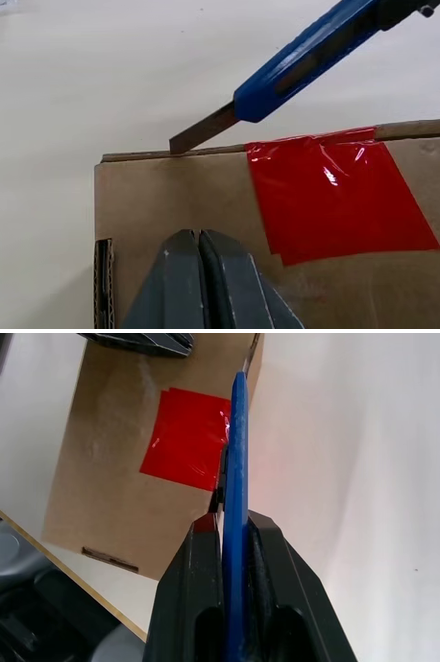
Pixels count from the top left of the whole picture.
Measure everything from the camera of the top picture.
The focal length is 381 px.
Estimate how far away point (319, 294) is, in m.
0.099
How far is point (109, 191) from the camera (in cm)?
11.8
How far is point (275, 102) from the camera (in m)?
0.115
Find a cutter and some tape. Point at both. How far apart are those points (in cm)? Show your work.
Cutter: pixel (327, 38), depth ≈ 10.0 cm
Tape: pixel (337, 193), depth ≈ 11.6 cm
Offset across the image ≈ 4.2 cm
Depth offset = 11.6 - 10.0 = 1.6 cm
Straight-line distance = √(offset across the image² + depth offset²) = √(4.2² + 1.6²) = 4.5 cm
